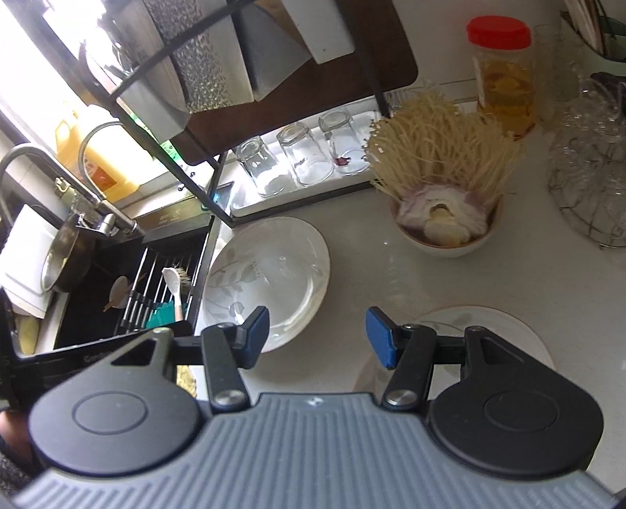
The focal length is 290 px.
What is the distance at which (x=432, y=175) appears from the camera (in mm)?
257

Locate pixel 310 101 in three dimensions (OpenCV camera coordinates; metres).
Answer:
(-0.004, -0.210, 0.365)

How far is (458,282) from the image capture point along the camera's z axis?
0.938 ft

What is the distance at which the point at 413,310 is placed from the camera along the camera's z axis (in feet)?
0.962

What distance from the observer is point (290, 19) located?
222 millimetres

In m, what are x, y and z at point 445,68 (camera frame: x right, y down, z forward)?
(0.206, -0.286, 0.354)

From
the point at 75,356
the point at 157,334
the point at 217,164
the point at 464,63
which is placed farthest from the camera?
the point at 217,164

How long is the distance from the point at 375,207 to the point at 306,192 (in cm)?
10.3

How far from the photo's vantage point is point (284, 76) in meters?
0.281

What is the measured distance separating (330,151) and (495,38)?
288 mm

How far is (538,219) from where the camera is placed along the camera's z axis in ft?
0.885

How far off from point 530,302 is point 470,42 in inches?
12.97

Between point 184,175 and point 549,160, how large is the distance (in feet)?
1.692

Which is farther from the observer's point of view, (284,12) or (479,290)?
(479,290)

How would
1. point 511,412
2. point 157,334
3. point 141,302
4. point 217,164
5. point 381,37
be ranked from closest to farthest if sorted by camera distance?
point 511,412, point 157,334, point 381,37, point 217,164, point 141,302

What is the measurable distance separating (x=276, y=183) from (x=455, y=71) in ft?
1.138

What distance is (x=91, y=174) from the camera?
23.11 inches

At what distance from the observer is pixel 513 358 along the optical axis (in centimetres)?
6.8

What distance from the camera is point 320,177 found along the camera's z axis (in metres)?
0.430

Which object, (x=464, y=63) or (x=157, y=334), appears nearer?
(x=157, y=334)

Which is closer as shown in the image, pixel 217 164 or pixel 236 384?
pixel 236 384

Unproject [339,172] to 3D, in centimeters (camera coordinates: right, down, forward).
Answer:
(3.8, -11.8, 41.2)

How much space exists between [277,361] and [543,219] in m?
0.361
